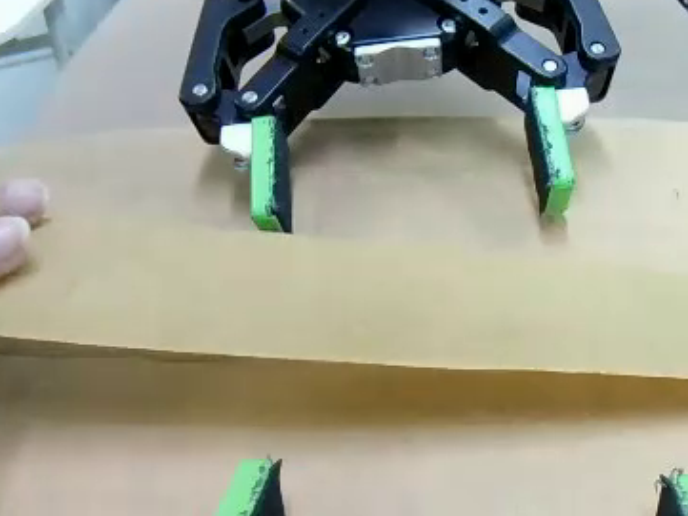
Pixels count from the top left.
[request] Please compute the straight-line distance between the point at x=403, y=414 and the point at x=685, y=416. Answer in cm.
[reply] They're about 8 centimetres apart.
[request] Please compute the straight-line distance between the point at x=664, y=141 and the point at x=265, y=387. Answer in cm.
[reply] They're about 18 centimetres apart.
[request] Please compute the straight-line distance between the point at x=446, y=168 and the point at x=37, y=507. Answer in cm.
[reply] They're about 18 centimetres apart.
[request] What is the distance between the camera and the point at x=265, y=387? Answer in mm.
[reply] 185 millimetres.
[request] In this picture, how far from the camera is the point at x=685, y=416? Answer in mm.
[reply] The point at x=685, y=416 sits about 162 millimetres away.
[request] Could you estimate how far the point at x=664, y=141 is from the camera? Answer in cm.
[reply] Roughly 25 centimetres.
